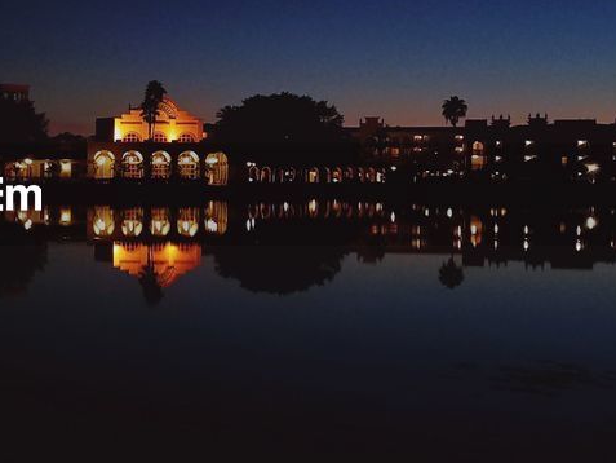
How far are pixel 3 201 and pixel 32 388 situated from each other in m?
63.6

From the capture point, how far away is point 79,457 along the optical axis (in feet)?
33.8

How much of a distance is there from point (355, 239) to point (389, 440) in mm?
31932

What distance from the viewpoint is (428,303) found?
77.9 ft

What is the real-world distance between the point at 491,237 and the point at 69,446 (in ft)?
122

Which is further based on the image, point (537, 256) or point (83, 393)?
point (537, 256)

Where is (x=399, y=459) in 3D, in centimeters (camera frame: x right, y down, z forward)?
(89, 233, 1089)

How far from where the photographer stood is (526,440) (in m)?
11.9

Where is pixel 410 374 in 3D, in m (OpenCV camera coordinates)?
(1.43, 2.08, 15.53)

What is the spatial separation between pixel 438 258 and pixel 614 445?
23804mm

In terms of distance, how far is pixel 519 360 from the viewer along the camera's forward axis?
55.9 ft

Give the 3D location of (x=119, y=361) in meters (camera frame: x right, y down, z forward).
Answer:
(-2.93, 2.03, 15.71)

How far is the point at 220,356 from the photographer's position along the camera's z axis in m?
16.5

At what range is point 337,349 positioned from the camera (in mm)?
17485

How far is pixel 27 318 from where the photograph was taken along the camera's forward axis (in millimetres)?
19492

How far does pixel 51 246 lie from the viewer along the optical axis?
120ft

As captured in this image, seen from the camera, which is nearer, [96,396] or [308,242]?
[96,396]

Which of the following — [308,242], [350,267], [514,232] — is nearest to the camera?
[350,267]

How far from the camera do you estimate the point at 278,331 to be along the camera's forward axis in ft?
62.5

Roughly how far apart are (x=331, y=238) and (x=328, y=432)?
3237cm

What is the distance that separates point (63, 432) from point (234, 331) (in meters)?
7.77

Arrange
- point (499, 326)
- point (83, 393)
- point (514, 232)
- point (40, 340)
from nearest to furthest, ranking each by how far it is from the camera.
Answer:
1. point (83, 393)
2. point (40, 340)
3. point (499, 326)
4. point (514, 232)
